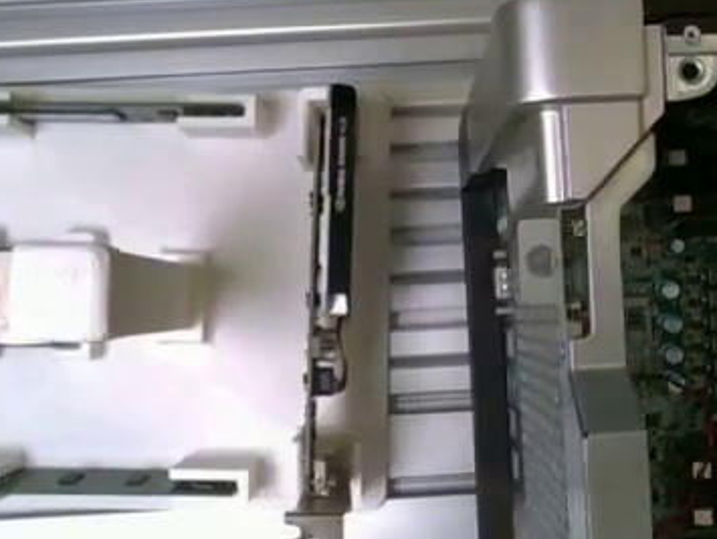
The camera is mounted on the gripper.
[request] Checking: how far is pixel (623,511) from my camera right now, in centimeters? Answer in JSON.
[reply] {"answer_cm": 20.1}
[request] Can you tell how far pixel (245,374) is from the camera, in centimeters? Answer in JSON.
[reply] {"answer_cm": 37.2}
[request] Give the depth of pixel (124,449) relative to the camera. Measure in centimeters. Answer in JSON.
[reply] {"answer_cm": 37.6}
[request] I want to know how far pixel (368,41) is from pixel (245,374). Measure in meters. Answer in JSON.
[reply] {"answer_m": 0.170}
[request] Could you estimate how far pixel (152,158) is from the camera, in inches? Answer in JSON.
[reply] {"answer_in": 15.0}
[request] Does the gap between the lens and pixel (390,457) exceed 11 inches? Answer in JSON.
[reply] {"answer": true}
